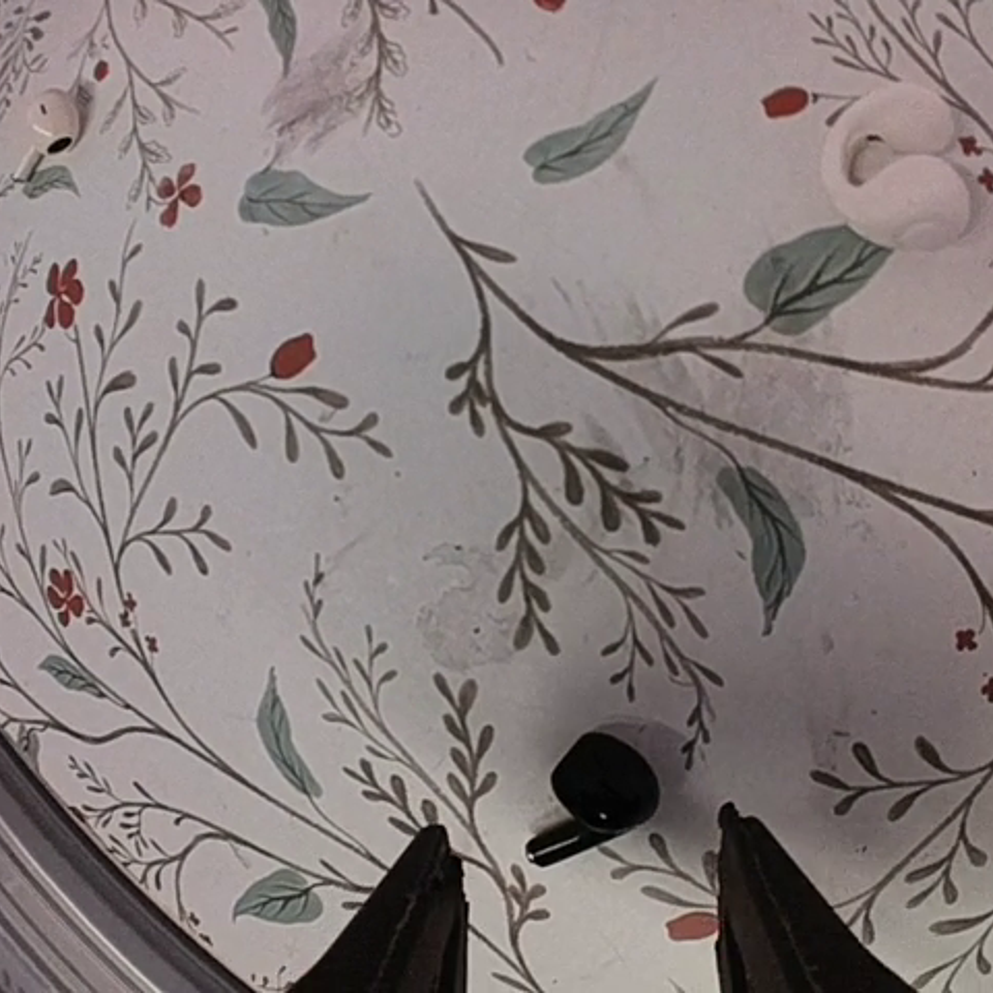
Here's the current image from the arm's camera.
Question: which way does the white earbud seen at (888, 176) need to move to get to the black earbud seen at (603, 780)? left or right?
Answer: Left.

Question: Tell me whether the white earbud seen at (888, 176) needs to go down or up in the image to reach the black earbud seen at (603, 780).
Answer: Down.

